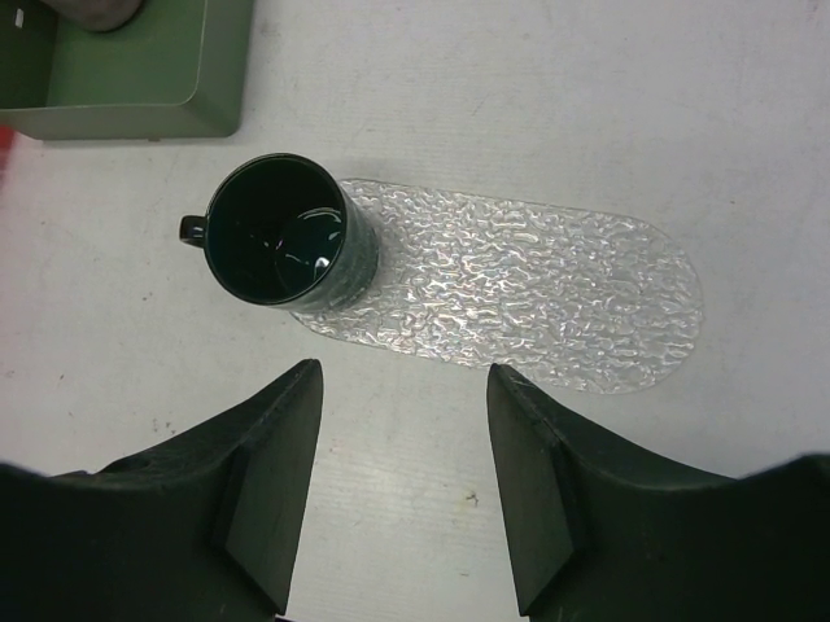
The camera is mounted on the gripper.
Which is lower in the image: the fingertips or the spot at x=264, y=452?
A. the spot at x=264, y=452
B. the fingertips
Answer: A. the spot at x=264, y=452
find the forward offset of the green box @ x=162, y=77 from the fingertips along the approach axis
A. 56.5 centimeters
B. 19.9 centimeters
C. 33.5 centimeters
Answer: C. 33.5 centimeters
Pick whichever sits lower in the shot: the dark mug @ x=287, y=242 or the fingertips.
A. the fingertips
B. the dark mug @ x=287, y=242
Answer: A. the fingertips
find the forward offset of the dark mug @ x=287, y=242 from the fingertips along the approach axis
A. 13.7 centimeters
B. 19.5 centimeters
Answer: B. 19.5 centimeters
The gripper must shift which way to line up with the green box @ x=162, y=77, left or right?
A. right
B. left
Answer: B. left
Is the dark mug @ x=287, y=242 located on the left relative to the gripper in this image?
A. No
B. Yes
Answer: B. Yes
